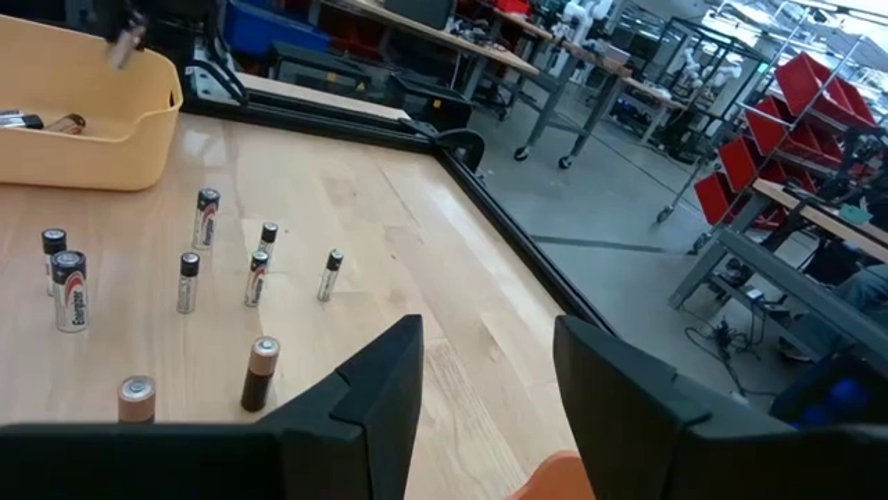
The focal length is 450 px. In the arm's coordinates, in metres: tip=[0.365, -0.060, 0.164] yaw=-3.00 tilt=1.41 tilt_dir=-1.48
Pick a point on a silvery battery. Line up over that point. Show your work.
Silvery battery: pixel (260, 257)
Spot straight below the gripper: below the image
Gap right in the image: about -0.100 m
Gap up in the image: about 0.159 m
Image right, in the arm's axes = (cos(yaw), sin(yaw)) = (cos(-3.00), sin(-3.00)) = (-0.990, -0.141)
Image up, in the arm's axes = (-sin(yaw), cos(yaw)) = (0.141, -0.990)
Move = gap right * image right + gap up * image up = -0.100 * (-0.990, -0.141) + 0.159 * (0.141, -0.990) = (0.121, -0.143) m
New position = tip + move = (0.365, -0.060) + (0.121, -0.143) = (0.486, -0.203) m
Length of the move = sqrt(0.121^2 + (-0.143)^2) = 0.187 m
Lined up already (within 0.02 m)? 0.187 >= 0.02, so no
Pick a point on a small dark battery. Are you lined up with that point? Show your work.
Small dark battery: pixel (267, 346)
Spot straight below the gripper: below the image
Gap right in the image: about -0.070 m
Gap up in the image: about 0.084 m
Image right, in the arm's axes = (cos(yaw), sin(yaw)) = (cos(-3.00), sin(-3.00)) = (-0.990, -0.141)
Image up, in the arm's axes = (-sin(yaw), cos(yaw)) = (0.141, -0.990)
Move = gap right * image right + gap up * image up = -0.070 * (-0.990, -0.141) + 0.084 * (0.141, -0.990) = (0.081, -0.073) m
New position = tip + move = (0.365, -0.060) + (0.081, -0.073) = (0.446, -0.133) m
Length of the move = sqrt(0.081^2 + (-0.073)^2) = 0.109 m
Lined up (within 0.02 m)? 0.109 >= 0.02, so no
